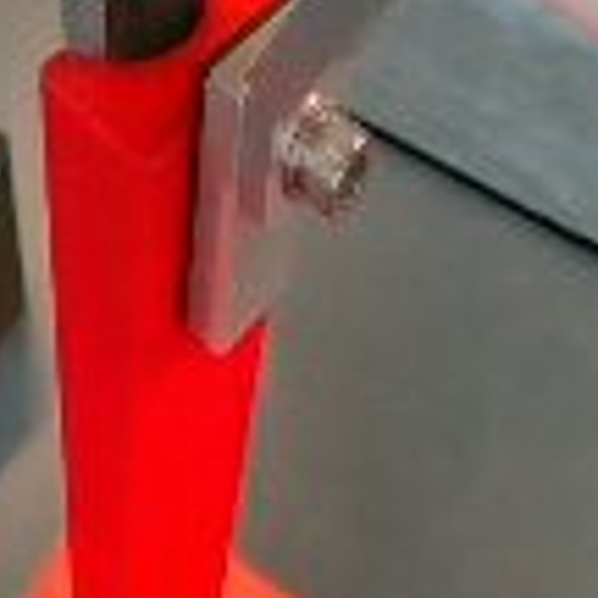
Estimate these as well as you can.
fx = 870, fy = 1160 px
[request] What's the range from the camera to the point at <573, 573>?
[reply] 36.2 cm
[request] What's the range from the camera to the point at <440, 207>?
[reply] 45.9 cm
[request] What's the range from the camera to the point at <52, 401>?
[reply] 36.4 cm
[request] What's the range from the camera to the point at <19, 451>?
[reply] 34.9 cm
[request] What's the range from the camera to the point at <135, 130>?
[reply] 12.4 cm
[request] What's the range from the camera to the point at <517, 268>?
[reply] 44.5 cm
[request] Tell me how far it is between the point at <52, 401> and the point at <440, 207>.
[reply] 20.9 cm
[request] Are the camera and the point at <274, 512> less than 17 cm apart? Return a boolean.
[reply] false
